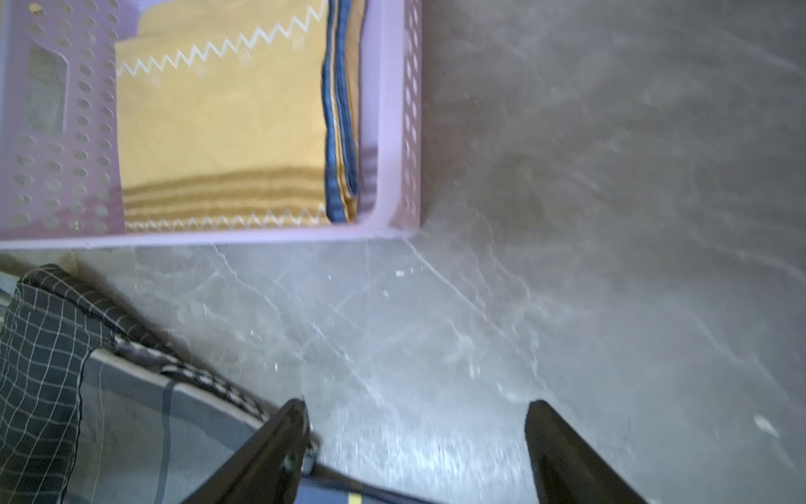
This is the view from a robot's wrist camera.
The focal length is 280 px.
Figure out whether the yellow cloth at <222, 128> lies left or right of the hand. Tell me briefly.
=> Left for the yellow cloth at <222, 128>.
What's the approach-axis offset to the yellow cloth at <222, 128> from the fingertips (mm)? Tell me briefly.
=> The yellow cloth at <222, 128>: 189 millimetres.
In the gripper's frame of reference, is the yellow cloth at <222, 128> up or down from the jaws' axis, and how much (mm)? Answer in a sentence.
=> It's 69 millimetres up.
